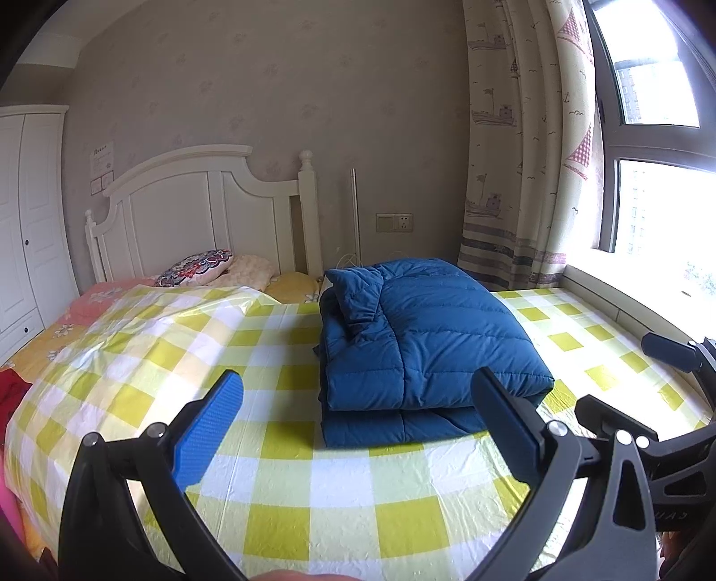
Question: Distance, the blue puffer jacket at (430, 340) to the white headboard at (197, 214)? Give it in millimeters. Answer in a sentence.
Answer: The actual distance between the blue puffer jacket at (430, 340) and the white headboard at (197, 214) is close to 1277 millimeters.

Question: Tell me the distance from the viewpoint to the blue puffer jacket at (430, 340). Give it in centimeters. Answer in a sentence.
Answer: The blue puffer jacket at (430, 340) has a depth from the camera of 26.8 centimeters.

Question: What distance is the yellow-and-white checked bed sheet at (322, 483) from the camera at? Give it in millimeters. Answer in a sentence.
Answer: The z-distance from the camera to the yellow-and-white checked bed sheet at (322, 483) is 224 millimeters.

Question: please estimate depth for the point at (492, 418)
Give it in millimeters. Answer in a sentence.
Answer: The point at (492, 418) lies at roughly 86 millimeters from the camera.

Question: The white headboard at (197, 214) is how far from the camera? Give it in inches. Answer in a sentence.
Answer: The z-distance from the camera to the white headboard at (197, 214) is 44.6 inches.

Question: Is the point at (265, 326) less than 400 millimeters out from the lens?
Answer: no

